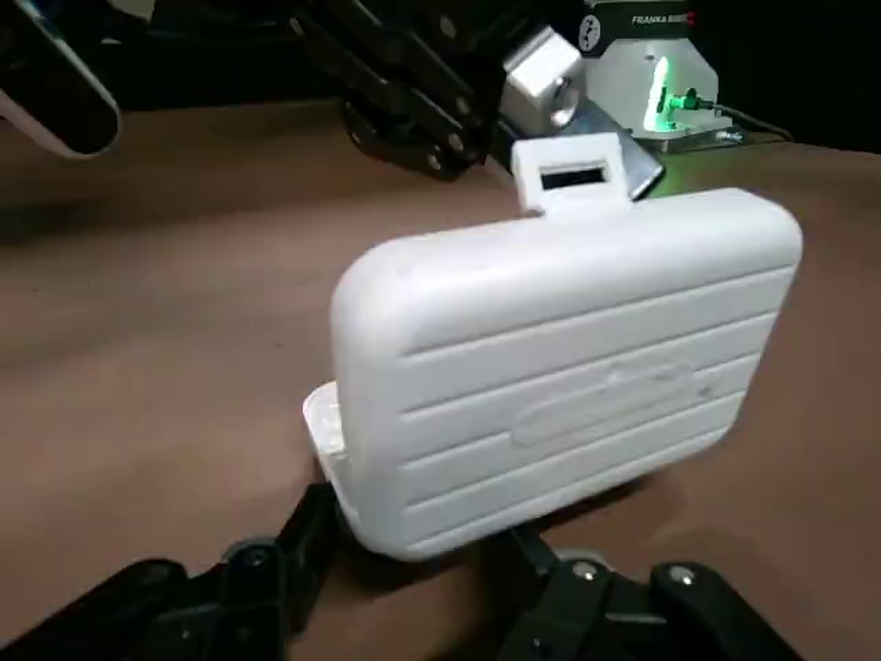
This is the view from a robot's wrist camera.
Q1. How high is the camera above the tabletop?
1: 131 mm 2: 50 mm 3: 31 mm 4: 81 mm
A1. 1

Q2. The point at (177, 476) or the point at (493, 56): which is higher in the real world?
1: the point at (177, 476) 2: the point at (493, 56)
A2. 2

